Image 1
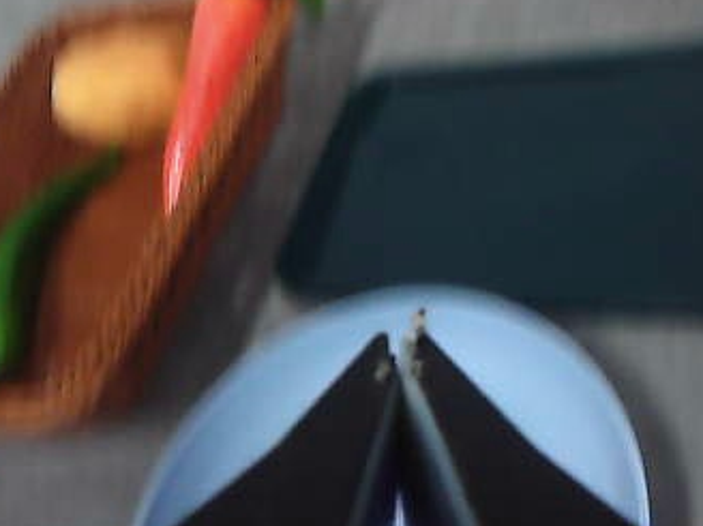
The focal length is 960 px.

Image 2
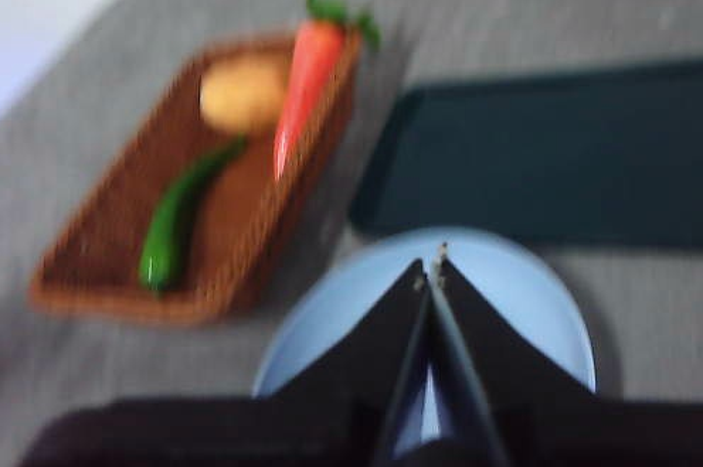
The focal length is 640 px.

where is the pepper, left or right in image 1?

Left

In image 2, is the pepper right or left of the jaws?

Left

